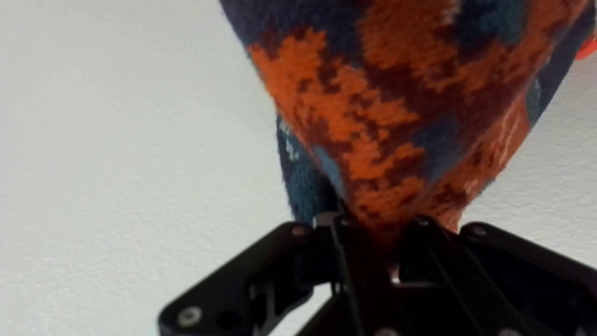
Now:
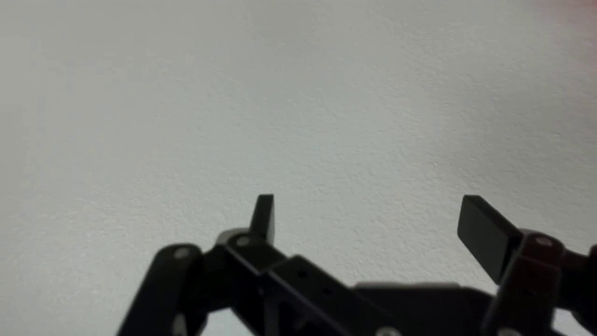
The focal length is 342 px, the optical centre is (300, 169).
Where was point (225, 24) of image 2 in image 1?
[162, 42]
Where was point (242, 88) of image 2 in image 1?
[197, 107]
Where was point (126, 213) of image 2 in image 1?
[94, 262]
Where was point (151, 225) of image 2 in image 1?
[128, 268]
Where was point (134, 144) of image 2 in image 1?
[85, 185]
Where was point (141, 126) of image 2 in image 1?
[88, 164]
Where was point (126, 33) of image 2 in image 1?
[44, 63]
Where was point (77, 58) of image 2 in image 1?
out of view
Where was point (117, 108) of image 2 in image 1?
[54, 149]
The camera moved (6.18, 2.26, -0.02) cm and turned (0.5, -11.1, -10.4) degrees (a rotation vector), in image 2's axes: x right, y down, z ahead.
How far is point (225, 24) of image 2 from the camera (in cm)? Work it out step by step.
In image 1: (162, 42)
Lens distortion: small
Without the rotation = (162, 42) rotated by (-0.5, 11.1, 10.4) degrees = (257, 36)
Shift in x = 257 - 225 = 32 px
Pixels from centre = 257 - 300 = -43 px
Depth = (focal length · move right - pixels from centre · move ahead) / shift = (342 · 6.18 - (-43) · (-0.02)) / 32 = (2113.56 - 0.86) / 32 = 2112.7 / 32 = 66.0 cm
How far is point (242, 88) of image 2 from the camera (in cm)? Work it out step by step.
In image 1: (197, 107)
Lens distortion: small
Without the rotation = (197, 107) rotated by (-0.5, 11.1, 10.4) degrees = (278, 101)
Shift in x = 278 - 242 = 36 px
Pixels from centre = 278 - 300 = -22 px
Depth = (focal length · move right - pixels from centre · move ahead) / shift = (342 · 6.18 - (-22) · (-0.02)) / 36 = (2113.56 - 0.44) / 36 = 2113.12 / 36 = 58.7 cm
